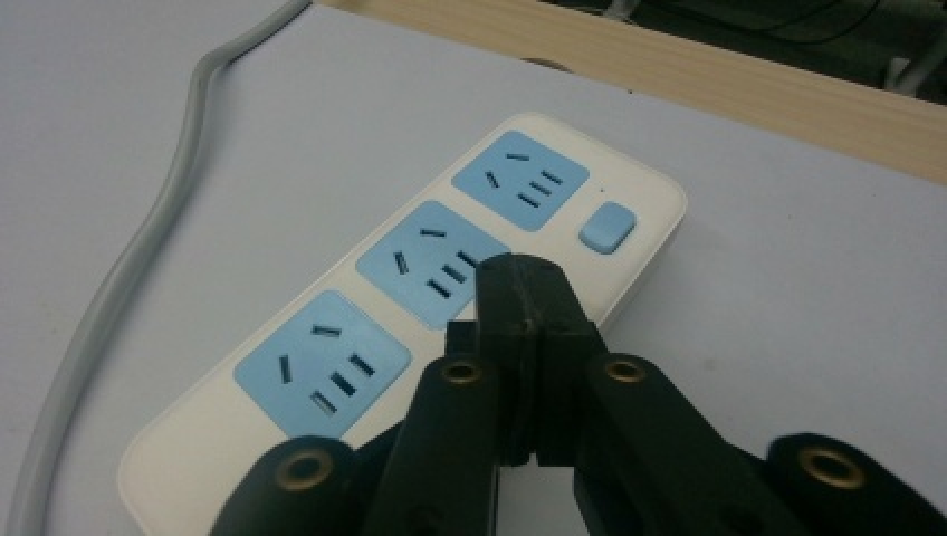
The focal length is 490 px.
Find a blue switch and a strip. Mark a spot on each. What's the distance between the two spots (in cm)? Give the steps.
Blue switch: at (608, 224), depth ≈ 14.6 cm
Strip: at (369, 302), depth ≈ 13.4 cm
Offset across the image ≈ 7.3 cm
Depth offset = 14.6 - 13.4 = 1.2 cm
Distance = sqrt(offset across the image^2 + depth offset^2) = sqrt(7.3^2 + 1.2^2) = 7.4 cm
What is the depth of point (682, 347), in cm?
15.7
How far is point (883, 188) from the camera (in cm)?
19.3
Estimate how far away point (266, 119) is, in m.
0.22
